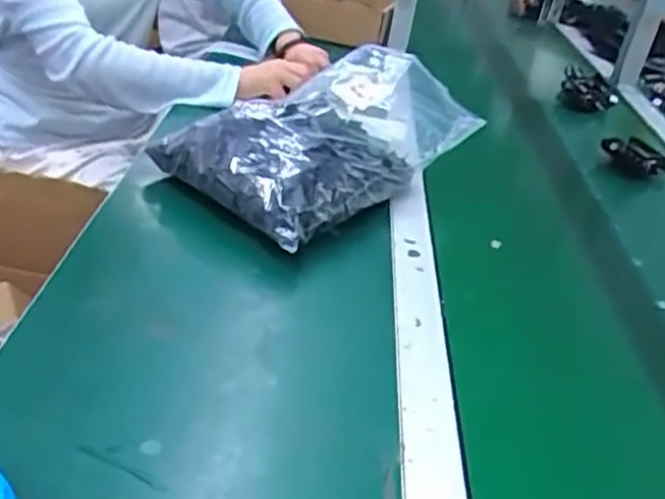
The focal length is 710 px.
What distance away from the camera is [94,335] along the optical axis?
1.831ft

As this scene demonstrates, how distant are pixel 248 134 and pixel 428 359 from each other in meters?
0.301

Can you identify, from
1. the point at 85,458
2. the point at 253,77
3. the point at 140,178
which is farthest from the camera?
the point at 253,77

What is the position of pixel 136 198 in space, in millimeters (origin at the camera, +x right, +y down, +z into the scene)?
(-210, -55, 753)

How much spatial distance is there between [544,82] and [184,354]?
182.3 centimetres

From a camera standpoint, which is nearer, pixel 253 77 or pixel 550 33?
pixel 253 77

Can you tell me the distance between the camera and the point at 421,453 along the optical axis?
1.609 feet

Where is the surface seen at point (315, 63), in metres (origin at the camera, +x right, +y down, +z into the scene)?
(-0.027, -0.289, 1.101)

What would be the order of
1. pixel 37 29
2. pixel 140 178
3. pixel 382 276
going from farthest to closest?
1. pixel 37 29
2. pixel 140 178
3. pixel 382 276

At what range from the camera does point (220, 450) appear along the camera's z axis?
46.8 centimetres

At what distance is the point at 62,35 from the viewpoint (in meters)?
0.954

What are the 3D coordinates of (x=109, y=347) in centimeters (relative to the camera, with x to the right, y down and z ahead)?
(-17.5, 7.7, 54.9)

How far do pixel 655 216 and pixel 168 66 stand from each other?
2.433 feet

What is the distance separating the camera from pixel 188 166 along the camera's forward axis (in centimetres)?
73.5

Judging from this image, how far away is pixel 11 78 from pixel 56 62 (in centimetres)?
22.9

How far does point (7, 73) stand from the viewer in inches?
45.63

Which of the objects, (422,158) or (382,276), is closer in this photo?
(382,276)

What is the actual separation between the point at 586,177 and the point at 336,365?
630 mm

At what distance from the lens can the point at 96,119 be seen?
1159 millimetres

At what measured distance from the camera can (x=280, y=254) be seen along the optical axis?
25.92 inches

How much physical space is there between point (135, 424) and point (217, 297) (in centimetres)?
16.6

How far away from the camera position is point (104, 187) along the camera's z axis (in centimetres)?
118.3

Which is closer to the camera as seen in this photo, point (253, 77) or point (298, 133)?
point (298, 133)
